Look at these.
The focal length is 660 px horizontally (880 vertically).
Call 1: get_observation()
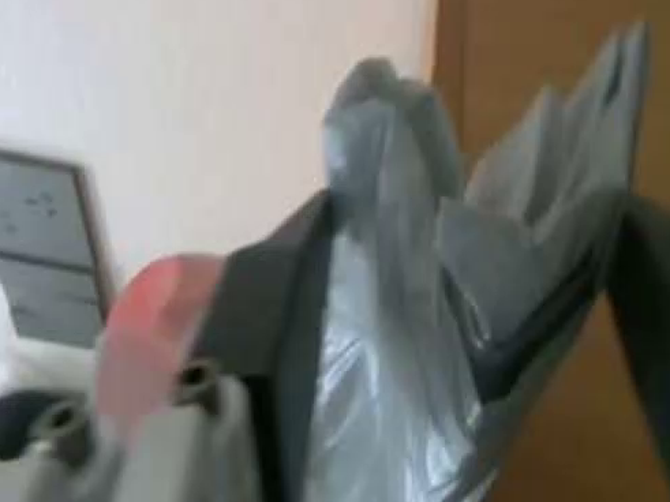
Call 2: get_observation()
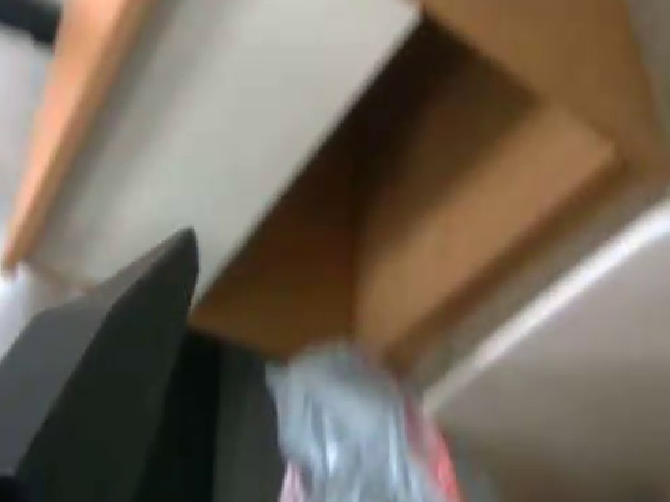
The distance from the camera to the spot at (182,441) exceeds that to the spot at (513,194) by 10.4 cm.
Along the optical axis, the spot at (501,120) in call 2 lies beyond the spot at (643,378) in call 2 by 31.9 cm.
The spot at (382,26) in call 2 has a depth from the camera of 43.2 cm.
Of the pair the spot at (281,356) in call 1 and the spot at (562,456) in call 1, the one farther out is the spot at (562,456) in call 1.
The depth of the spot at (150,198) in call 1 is 50.9 cm.
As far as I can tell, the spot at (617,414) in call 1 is 18.4 cm from the camera.
